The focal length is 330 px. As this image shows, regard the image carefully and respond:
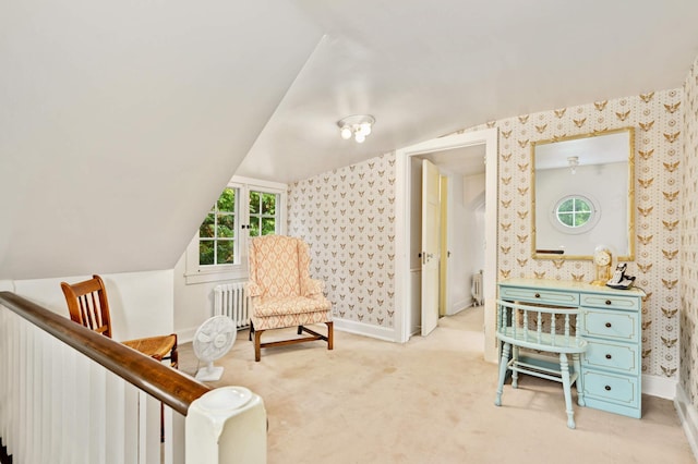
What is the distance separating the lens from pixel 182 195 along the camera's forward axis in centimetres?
220

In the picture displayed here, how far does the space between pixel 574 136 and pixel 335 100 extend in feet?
6.38

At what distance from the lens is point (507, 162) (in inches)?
117

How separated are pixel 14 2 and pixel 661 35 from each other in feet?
9.06

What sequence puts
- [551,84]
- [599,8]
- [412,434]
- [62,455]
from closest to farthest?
1. [62,455]
2. [599,8]
3. [412,434]
4. [551,84]

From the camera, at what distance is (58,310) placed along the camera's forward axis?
210 cm

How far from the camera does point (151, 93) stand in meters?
1.52

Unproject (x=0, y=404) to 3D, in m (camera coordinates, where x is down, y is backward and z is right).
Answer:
(0.88, -1.70, -1.78)

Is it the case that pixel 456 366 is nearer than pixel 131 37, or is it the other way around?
pixel 131 37

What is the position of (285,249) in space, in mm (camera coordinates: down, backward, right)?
(199, -3666, -706)

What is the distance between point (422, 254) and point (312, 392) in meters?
1.91

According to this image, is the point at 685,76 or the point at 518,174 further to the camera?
the point at 518,174

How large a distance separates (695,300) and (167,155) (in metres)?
3.11

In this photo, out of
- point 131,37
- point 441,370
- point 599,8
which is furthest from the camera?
point 441,370

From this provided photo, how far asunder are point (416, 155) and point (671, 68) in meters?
2.03

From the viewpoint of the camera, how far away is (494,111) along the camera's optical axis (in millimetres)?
2785

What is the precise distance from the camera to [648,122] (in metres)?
2.41

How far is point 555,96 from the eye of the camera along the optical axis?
2.48 meters

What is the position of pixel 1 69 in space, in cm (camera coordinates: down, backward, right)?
(-56, -113, -119)

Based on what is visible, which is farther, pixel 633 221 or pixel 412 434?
pixel 633 221

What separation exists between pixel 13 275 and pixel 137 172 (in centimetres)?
99

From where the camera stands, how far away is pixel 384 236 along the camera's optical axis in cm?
370

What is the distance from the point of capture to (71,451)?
1.01 meters
